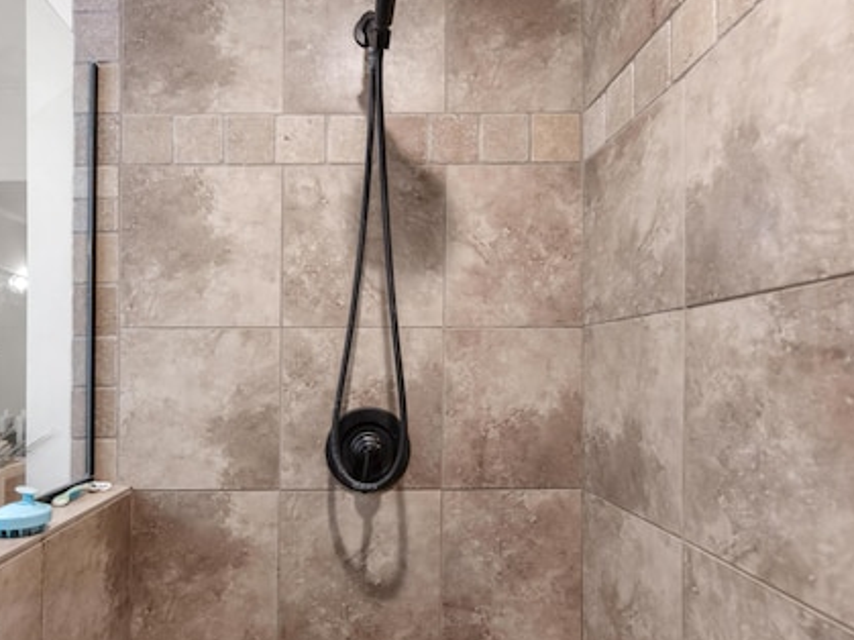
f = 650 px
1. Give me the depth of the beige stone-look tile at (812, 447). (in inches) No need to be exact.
26 inches.
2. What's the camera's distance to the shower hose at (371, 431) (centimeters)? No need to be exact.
120 centimeters.
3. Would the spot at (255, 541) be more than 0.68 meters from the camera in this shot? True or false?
True.
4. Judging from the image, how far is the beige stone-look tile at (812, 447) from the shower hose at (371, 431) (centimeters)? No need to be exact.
69 centimeters.
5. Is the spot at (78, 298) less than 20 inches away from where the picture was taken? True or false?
False.
